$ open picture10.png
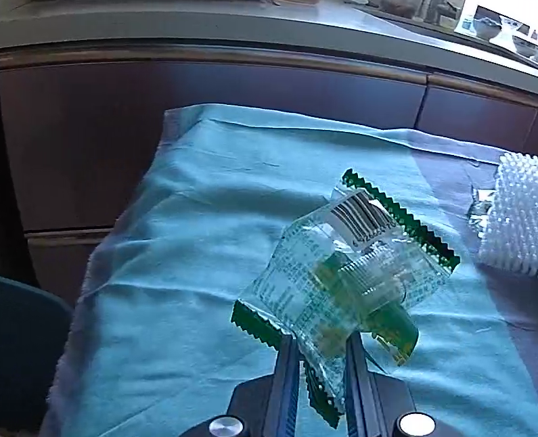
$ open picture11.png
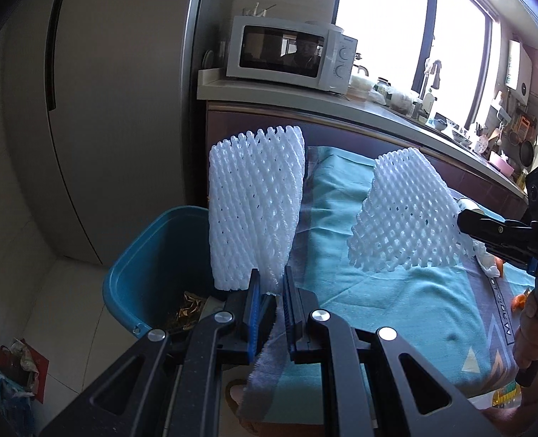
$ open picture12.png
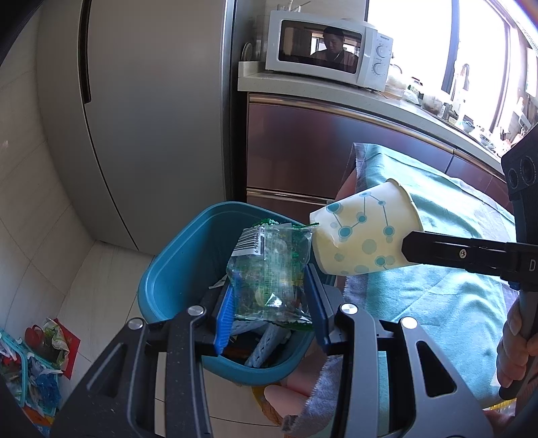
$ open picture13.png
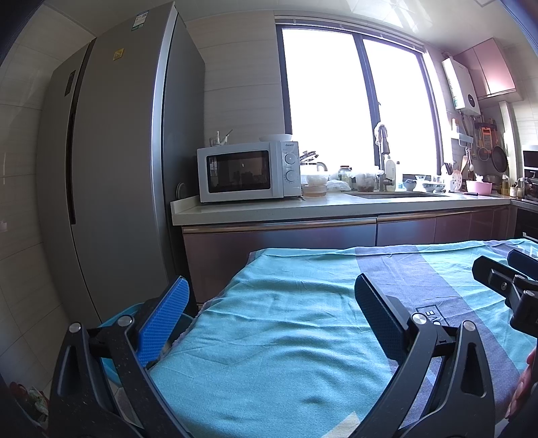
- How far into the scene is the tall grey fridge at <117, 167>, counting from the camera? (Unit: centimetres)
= 56.8
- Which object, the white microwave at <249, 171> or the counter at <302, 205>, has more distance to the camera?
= white microwave
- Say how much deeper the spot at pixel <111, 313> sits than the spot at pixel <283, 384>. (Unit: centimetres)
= 53.2
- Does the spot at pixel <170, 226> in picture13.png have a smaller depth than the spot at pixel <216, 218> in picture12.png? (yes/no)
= no
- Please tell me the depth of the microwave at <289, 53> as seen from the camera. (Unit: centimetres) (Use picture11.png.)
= 63.2
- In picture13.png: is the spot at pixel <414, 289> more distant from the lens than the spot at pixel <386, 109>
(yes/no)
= no
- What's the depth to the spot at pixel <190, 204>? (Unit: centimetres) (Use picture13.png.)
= 83.7
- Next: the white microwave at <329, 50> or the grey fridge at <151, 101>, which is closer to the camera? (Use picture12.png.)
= grey fridge
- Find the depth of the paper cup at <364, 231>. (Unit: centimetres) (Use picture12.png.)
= 12.9
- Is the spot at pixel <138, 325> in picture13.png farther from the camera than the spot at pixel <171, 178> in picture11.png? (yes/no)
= no
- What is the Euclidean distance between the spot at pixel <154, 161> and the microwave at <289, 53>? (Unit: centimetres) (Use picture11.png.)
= 60.6
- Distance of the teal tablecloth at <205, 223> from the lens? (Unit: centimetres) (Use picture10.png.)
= 28.1
